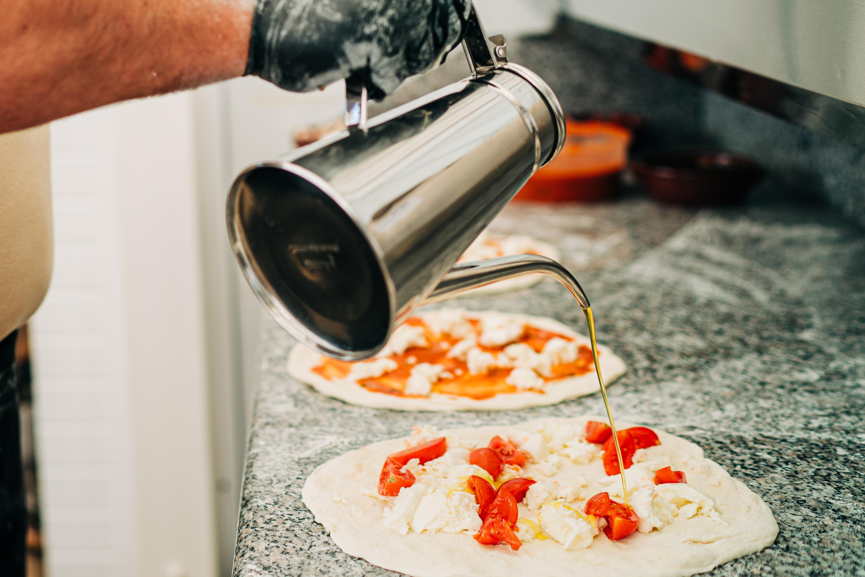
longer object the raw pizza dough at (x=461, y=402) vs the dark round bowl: The raw pizza dough
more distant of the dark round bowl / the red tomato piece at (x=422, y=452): The dark round bowl
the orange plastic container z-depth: 1527 millimeters
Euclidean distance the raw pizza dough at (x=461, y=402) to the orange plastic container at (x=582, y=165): 637 millimeters
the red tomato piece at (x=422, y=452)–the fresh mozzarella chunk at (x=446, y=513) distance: 67 millimeters
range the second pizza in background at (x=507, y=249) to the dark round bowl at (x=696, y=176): 306 millimeters
